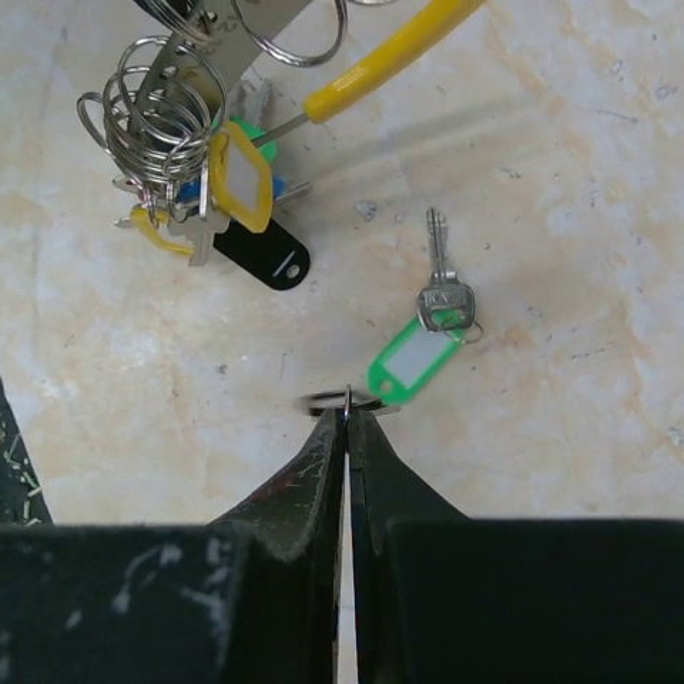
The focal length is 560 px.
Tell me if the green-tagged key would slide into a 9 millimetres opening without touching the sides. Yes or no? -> No.
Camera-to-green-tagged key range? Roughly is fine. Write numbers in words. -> Two hundred thirty-six millimetres.
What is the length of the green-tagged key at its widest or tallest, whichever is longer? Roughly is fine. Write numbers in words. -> Thirty-seven millimetres.
